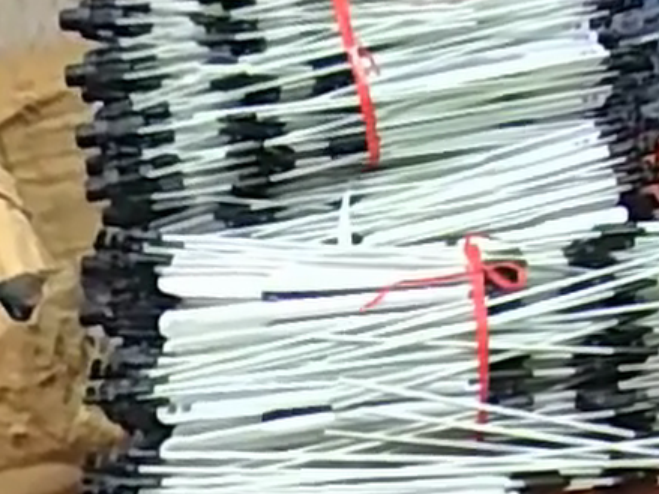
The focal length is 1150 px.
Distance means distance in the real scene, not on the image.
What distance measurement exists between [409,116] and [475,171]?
1.97 inches

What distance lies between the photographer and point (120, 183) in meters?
0.652

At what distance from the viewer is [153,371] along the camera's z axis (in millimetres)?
520

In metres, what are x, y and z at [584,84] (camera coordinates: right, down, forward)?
(0.152, -0.097, 0.669)

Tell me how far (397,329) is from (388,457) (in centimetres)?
5.8

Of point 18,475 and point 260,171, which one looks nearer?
point 260,171

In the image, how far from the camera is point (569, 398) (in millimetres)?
524

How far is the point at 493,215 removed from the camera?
0.639m

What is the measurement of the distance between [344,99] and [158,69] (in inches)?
4.27

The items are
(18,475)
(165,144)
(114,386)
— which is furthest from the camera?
(18,475)

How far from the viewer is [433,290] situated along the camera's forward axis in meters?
0.529

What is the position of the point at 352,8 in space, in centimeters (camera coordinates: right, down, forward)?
(1.3, -14.0, 67.1)

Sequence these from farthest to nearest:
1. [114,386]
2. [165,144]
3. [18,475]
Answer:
[18,475] > [165,144] > [114,386]

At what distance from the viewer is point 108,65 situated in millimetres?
674

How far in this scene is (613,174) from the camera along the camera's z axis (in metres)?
0.635

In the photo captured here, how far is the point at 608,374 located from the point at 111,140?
303 millimetres

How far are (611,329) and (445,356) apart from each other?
7.9 cm

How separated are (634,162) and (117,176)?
289 millimetres

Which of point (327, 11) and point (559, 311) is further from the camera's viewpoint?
point (327, 11)

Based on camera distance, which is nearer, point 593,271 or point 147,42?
point 593,271

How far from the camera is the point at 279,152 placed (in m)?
0.655

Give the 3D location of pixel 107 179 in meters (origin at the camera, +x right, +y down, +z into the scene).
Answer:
(-0.123, -0.038, 0.661)

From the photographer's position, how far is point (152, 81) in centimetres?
66.9
